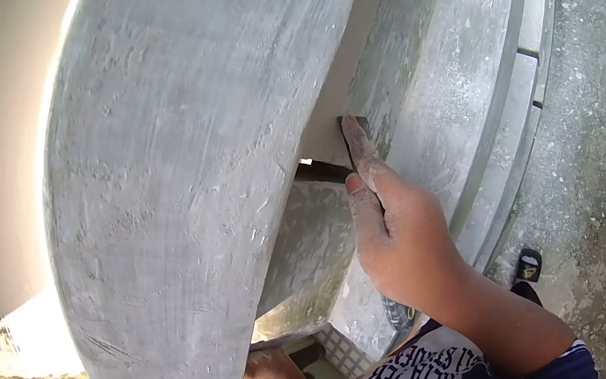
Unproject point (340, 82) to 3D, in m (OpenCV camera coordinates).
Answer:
(0.028, -0.087, 0.211)

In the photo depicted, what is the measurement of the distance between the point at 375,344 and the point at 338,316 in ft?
0.198

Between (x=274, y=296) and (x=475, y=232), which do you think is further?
(x=475, y=232)

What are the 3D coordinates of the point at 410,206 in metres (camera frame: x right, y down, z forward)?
(0.072, 0.011, 0.176)

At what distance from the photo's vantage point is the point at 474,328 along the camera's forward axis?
173mm

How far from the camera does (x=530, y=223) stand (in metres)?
0.880

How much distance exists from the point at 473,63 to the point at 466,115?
0.059m

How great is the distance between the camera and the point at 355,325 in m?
0.302

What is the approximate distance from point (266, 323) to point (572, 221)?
1243 millimetres

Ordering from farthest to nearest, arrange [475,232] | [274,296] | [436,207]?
[475,232] > [274,296] > [436,207]

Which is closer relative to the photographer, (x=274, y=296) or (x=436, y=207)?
(x=436, y=207)

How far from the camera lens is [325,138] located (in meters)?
0.223

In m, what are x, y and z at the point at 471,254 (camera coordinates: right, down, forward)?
(0.314, 0.123, 0.440)

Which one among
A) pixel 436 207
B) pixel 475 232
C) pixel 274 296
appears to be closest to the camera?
pixel 436 207

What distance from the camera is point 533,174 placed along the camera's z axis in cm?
87.7

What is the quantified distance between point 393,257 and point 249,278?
0.363 feet

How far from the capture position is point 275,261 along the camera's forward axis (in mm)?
230

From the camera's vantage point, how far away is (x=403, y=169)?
10.74 inches

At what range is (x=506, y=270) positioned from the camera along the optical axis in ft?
3.142

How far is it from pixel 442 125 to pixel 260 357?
303 millimetres

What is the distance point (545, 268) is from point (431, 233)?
1182 mm

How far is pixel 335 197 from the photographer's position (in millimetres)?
249
